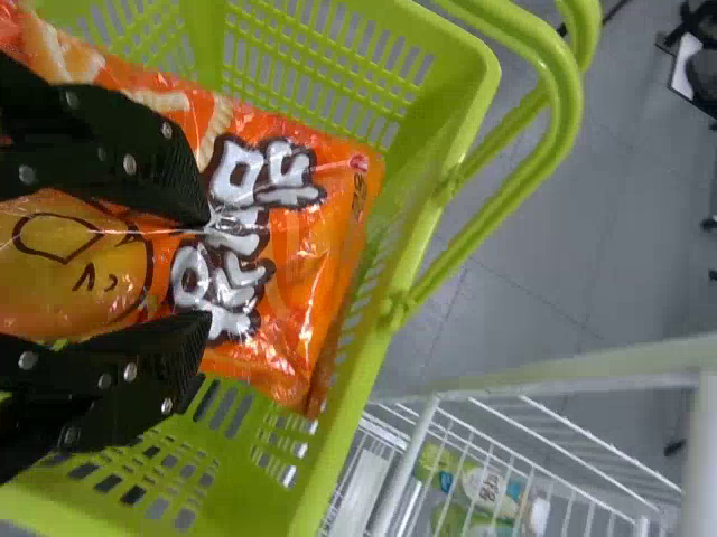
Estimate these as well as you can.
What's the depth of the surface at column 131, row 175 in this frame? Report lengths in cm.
About 12.2 centimetres from the camera.
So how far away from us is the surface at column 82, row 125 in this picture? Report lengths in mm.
Maybe 107 millimetres.
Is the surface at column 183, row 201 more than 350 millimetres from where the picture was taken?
no
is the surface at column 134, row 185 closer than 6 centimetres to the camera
no
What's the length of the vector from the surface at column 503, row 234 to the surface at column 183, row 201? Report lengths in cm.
Roughly 123.4 centimetres.
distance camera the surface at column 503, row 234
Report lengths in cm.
The camera is 128.5 centimetres from the surface at column 503, row 234.
